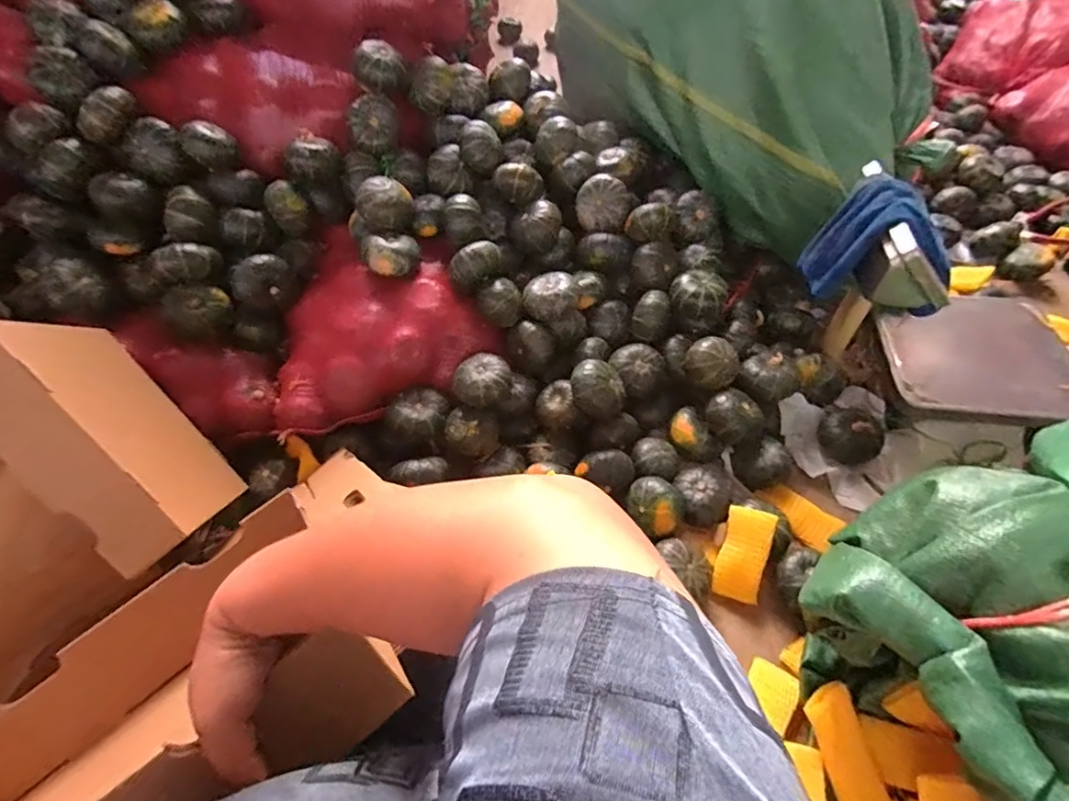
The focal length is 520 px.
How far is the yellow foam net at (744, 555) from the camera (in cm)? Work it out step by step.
Endpoints: (755, 508), (730, 599)
Actual span ≈ 14.9 cm
Span in pixels = sqrt((755 - 730)^2 + (599 - 508)^2) = 94 px
Distance = focal length * actual span / span in pixels = 520 * 14.9 / 94 = 82.4 cm
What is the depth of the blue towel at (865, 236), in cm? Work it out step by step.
Endpoints: (796, 265), (950, 265)
Actual span ≈ 24.7 cm
Span in pixels = 950 - 796 = 154 px
Distance = focal length * actual span / span in pixels = 520 * 24.7 / 154 = 83.4 cm
